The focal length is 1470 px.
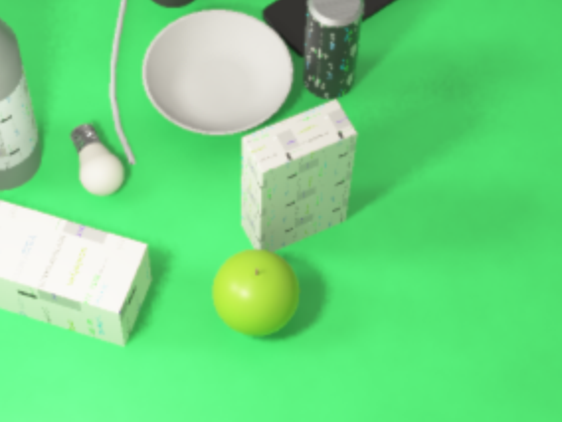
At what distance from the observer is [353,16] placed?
4.538 ft

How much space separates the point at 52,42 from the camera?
1.52 m

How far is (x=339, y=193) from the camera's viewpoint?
1.37m

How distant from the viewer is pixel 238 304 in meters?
1.31

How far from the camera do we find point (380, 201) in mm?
1441

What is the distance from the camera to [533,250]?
1.42 metres

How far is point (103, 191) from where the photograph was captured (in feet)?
4.63

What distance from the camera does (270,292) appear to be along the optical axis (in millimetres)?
1313

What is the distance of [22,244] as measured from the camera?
4.343 ft
